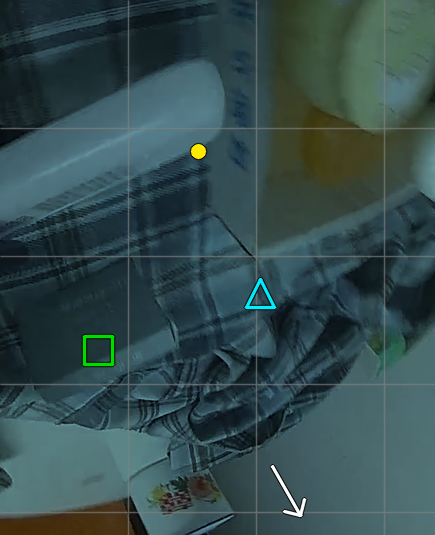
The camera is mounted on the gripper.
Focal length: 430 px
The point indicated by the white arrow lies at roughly 1303 millimetres from the camera.
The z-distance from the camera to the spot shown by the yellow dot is 174 millimetres.
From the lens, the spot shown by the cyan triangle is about 250 millimetres away.
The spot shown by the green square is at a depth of 165 millimetres.
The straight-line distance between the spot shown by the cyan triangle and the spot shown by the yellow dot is 104 millimetres.
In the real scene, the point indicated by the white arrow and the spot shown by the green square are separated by 1454 millimetres, point to point.
